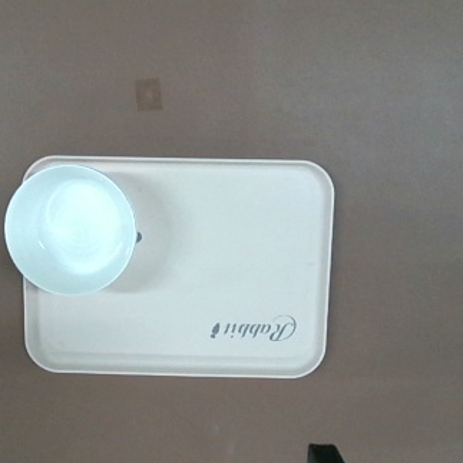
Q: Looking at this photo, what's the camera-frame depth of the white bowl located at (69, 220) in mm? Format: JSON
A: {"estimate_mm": 540}
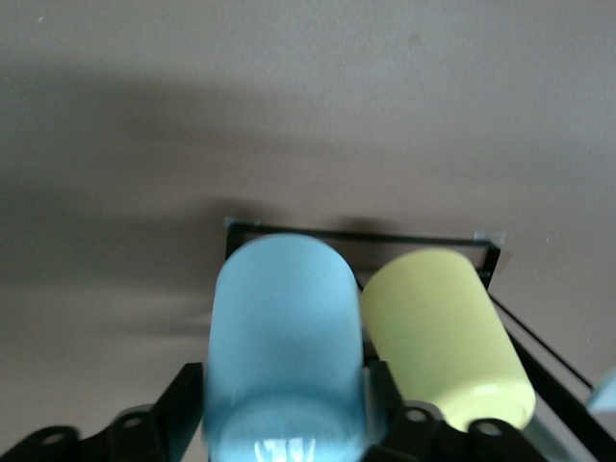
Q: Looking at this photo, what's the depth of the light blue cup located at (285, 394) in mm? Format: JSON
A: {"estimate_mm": 121}
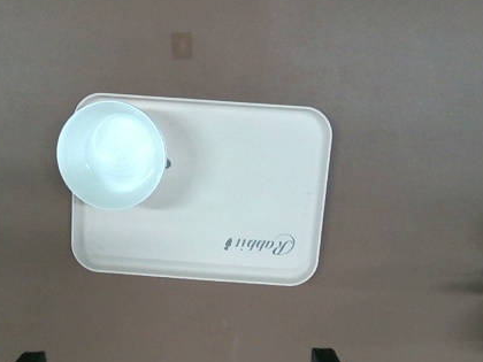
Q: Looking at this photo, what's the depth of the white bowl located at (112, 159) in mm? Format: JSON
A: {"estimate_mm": 526}
